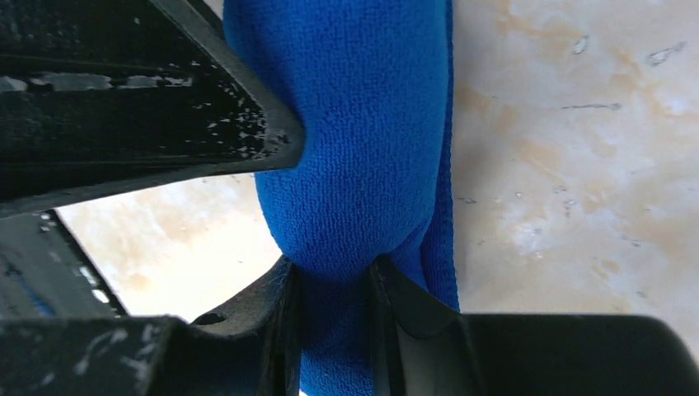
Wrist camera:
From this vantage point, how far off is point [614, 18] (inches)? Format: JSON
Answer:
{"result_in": 4.7}
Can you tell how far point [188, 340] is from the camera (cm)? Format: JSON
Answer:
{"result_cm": 3.8}
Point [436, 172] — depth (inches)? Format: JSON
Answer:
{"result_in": 4.8}
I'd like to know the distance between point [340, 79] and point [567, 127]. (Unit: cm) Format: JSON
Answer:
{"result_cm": 9.1}
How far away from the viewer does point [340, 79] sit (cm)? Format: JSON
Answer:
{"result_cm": 9.7}
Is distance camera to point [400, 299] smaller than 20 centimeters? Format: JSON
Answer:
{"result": true}
